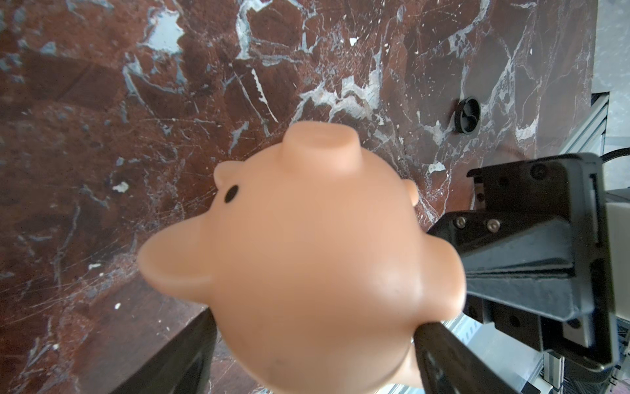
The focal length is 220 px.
Prompt: by how far is the peach piggy bank @ (307, 273) above or below the gripper axis in the wrist cam image
Answer in centimetres. Positive means down.
Response: -3.9

Prompt: What's the range from the camera to the peach piggy bank @ (307, 273)? Answer in centimetres.
Response: 6.7

